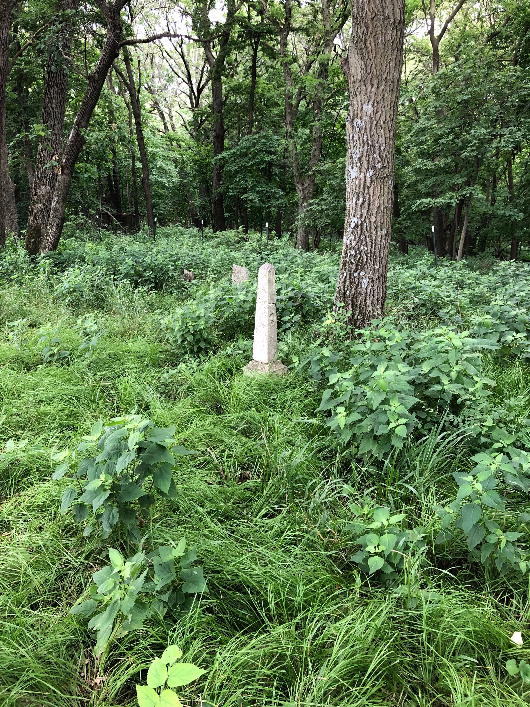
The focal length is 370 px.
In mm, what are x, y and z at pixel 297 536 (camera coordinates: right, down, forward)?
(169, 956, 1925)

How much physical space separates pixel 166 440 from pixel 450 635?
1.38m

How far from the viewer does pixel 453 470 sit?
2.28 metres

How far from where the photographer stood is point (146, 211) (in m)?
18.0

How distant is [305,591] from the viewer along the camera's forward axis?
5.31ft

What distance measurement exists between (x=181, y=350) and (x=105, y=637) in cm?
301

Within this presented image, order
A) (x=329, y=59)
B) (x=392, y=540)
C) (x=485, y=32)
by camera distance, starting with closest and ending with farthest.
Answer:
(x=392, y=540), (x=329, y=59), (x=485, y=32)

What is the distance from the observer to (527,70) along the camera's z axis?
9.15m

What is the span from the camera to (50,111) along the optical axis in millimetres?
8039

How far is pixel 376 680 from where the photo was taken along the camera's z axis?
133 centimetres

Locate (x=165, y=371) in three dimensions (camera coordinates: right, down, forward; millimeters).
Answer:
(-1016, 186, 3744)

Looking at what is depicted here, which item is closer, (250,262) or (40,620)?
(40,620)

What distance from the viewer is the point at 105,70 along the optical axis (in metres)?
7.72

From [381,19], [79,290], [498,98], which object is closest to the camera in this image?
[381,19]

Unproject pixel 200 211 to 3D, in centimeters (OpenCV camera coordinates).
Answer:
(-433, -948, 2466)

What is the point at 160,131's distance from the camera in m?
25.8

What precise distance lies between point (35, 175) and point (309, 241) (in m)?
10.5

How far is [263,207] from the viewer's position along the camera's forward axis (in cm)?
1814

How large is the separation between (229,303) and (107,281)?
3.16 m

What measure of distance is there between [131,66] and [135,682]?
62.8 ft

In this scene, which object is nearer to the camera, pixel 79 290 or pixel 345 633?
pixel 345 633

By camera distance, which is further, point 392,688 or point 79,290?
point 79,290

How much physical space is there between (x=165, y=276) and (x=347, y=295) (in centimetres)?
428
